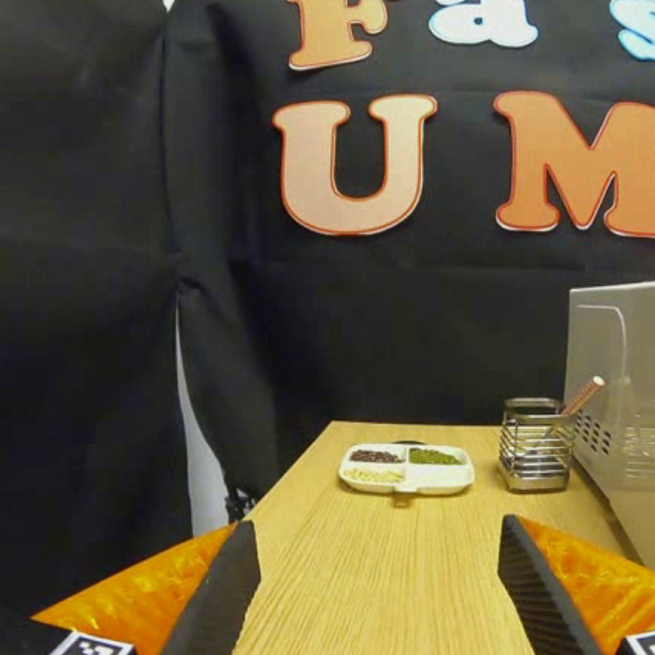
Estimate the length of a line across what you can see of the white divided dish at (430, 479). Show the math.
Physical size ≈ 16.5 cm
Edge pixels: (338, 469), (472, 469)
Apparent size = 472 − 338 = 134 px
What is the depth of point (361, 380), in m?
0.971
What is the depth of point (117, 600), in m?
0.086
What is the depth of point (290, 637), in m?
0.255
